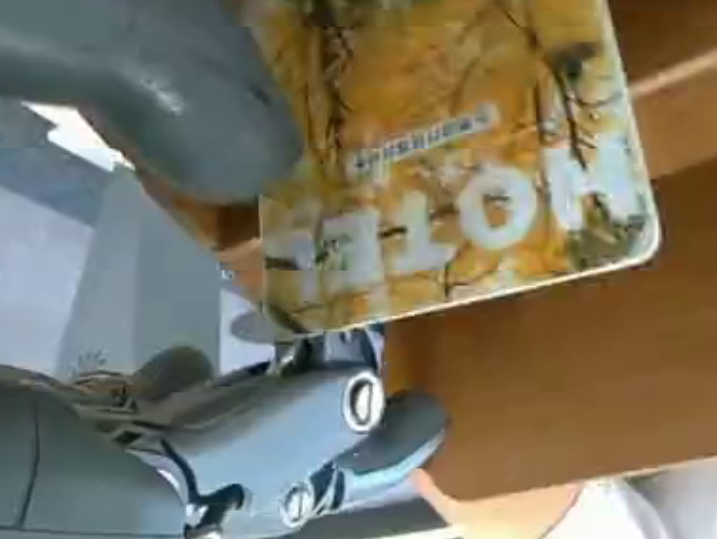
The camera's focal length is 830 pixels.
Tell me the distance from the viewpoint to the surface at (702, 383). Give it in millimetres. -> 175 millimetres.
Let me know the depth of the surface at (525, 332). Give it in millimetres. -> 199 millimetres.
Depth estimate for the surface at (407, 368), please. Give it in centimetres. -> 21.1 centimetres.
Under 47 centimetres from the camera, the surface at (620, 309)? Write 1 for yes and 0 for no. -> 1
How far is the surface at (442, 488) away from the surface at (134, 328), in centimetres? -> 110.9 centimetres.
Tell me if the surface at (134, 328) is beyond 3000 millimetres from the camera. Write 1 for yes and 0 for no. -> 0
